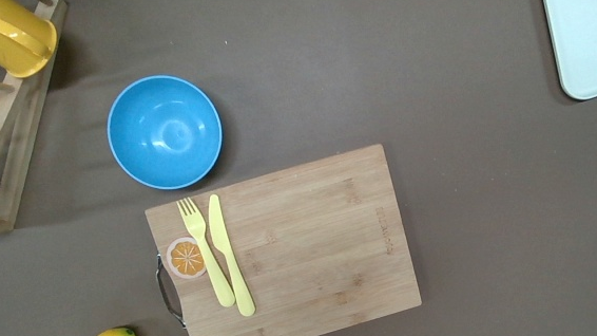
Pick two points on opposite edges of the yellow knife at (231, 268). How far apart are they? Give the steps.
Physical span ≈ 16.4 cm
Edge pixels: (209, 202), (247, 315)
Span in the image = √((247 - 209)² + (315 - 202)²) = 119 px
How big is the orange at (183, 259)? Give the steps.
Physical span ≈ 5.6 cm
Edge pixels: (177, 239), (190, 278)
Span in the image = √((190 - 177)² + (278 - 239)²) = 41 px
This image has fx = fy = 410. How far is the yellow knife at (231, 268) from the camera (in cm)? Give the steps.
Distance = focal length · physical span / span in the image = 410 · 16.4 / 119 = 56.5 cm
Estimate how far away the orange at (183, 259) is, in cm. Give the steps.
Distance = focal length · physical span / span in the image = 410 · 5.6 / 41 = 56.0 cm
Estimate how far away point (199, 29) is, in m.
0.522
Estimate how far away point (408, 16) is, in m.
0.538
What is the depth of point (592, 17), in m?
0.554
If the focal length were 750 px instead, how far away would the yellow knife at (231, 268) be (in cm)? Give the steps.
Distance = focal length · physical span / span in the image = 750 · 16.4 / 119 = 103.4 cm
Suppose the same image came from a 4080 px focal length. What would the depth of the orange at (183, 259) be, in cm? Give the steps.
Distance = focal length · physical span / span in the image = 4080 · 5.6 / 41 = 557.3 cm
